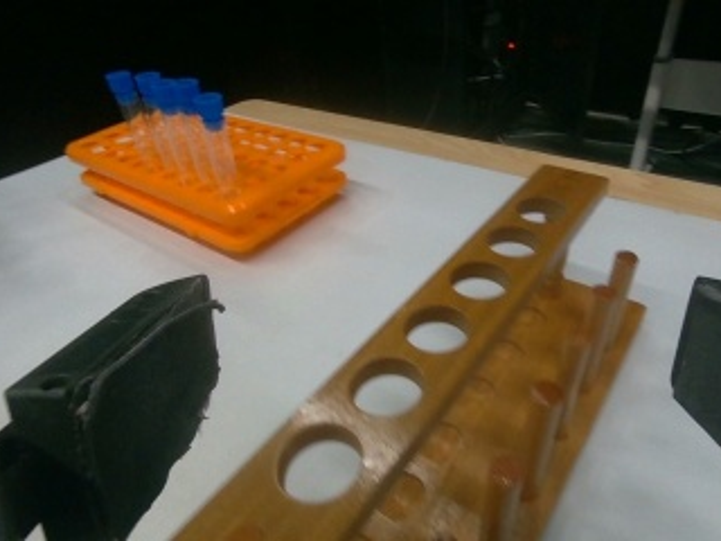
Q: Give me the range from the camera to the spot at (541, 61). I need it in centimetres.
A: 187.1 centimetres.
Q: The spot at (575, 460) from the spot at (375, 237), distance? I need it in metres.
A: 0.217 metres.
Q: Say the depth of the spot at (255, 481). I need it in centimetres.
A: 13.0 centimetres.
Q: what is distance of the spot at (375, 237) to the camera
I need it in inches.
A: 14.6 inches.
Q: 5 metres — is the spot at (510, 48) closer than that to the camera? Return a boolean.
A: True
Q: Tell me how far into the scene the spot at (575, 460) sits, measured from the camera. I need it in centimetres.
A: 19.5 centimetres.
